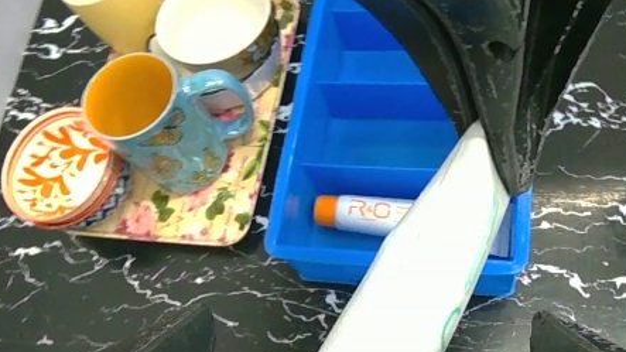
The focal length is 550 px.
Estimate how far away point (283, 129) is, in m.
0.563
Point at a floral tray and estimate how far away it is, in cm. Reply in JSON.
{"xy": [212, 215], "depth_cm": 53.9}
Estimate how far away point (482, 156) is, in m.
0.180
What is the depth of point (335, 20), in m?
0.533
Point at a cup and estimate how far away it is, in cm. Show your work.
Position in the image: (122, 116)
Edges: (129, 162), (195, 74)
Span in the image = sqrt((195 - 129)^2 + (162 - 74)^2) = 110 px
Actual span: about 9.6 cm
Depth = focal length * actual span / span in the image = 550 * 9.6 / 110 = 48.0 cm
